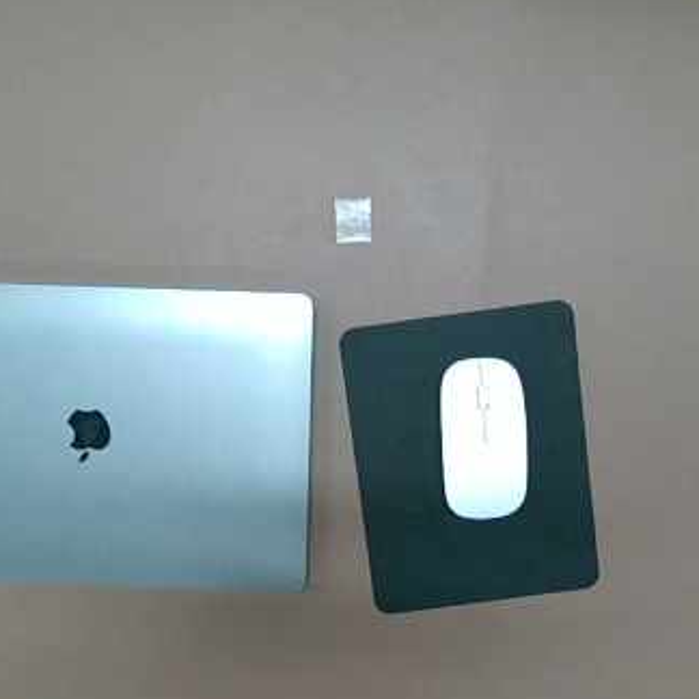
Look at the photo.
Prompt: If the two vertical halves of the frame changed places, would the laptop @ (100, 436) be found to the right of the centre line?
Response: yes

Prompt: From the camera's view, is the claim 'the white mouse @ (482, 389) is not left of the small pale scrap @ (352, 210)' mistaken?
Response: no

Prompt: If a report wrongly lists one of the white mouse @ (482, 389) or the laptop @ (100, 436) as the larger, which one does it list?
Response: the white mouse

Prompt: From the camera's view, does putting your hand on the left side of the laptop @ (100, 436) and pushing move the laptop @ (100, 436) toward the small pale scrap @ (352, 210)?
Response: yes

Prompt: Claim one says the laptop @ (100, 436) is the smaller object; claim two says the white mouse @ (482, 389) is the smaller object. Which is right, claim one or claim two?
Response: claim two

Prompt: If this photo were cut into a left photo and a right photo, which one, left or right, would the white mouse @ (482, 389) mostly be missing from?
Response: left

